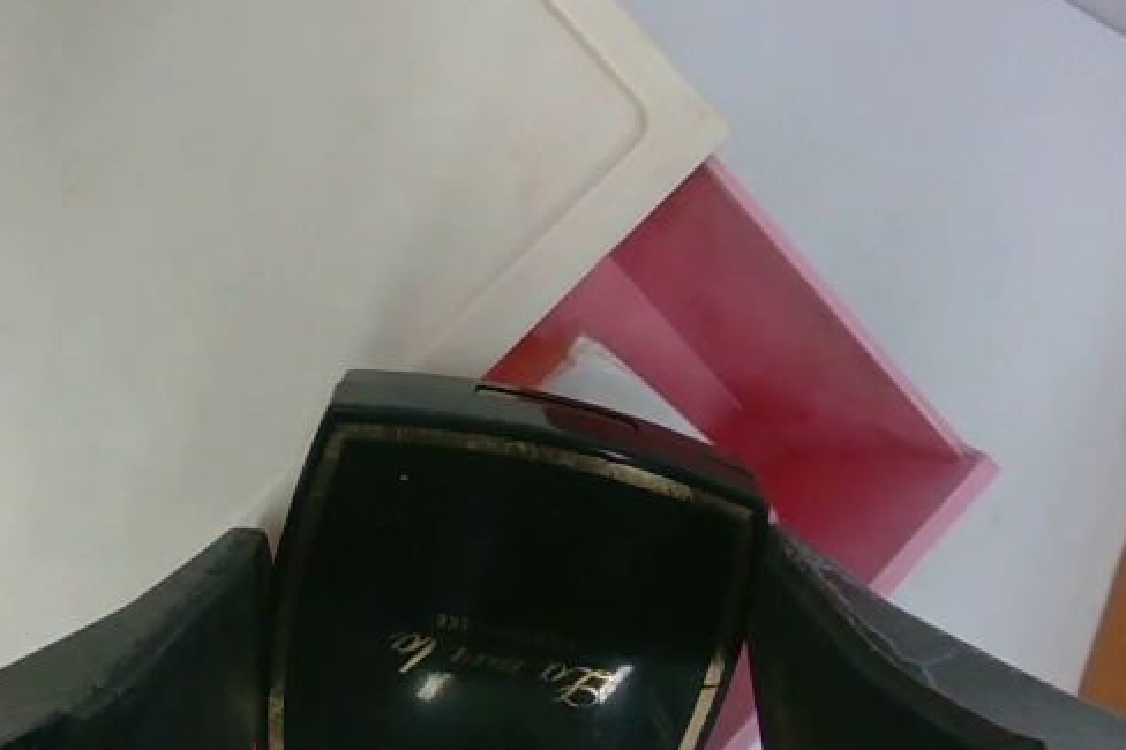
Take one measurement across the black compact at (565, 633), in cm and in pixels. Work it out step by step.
Actual span ≈ 6.3 cm
Edges: (278, 554), (729, 679)
Span in pixels = √((729 - 278)² + (679 - 554)²) = 468 px
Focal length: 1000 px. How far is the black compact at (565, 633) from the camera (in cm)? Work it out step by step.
Depth = focal length · actual span / span in pixels = 1000 · 6.3 / 468 = 13.5 cm
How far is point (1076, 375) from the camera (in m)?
0.45
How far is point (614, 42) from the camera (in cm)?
16.4
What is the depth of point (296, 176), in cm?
15.6
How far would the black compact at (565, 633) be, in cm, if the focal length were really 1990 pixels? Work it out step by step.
Depth = focal length · actual span / span in pixels = 1990 · 6.3 / 468 = 26.8 cm
